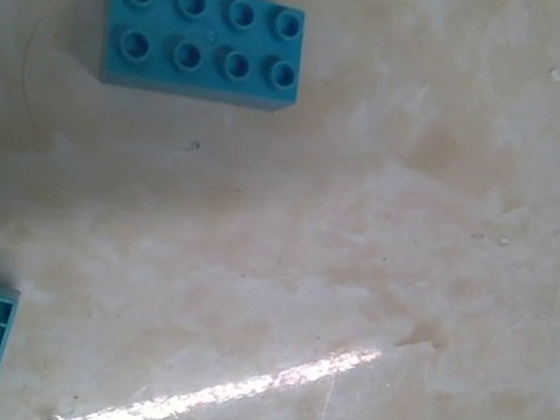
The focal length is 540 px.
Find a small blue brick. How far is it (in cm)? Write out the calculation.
Location: (187, 37)
Edge pixels: (108, 22), (300, 54)
Apparent size = √((300 − 108)² + (54 − 22)²) = 195 px
Physical size ≈ 6.3 cm
Distance = focal length × physical size ÷ apparent size = 540 × 6.3 ÷ 195 = 17.4 cm
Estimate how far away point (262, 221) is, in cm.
20.5
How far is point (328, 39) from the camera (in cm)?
20.6
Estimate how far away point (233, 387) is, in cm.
20.9
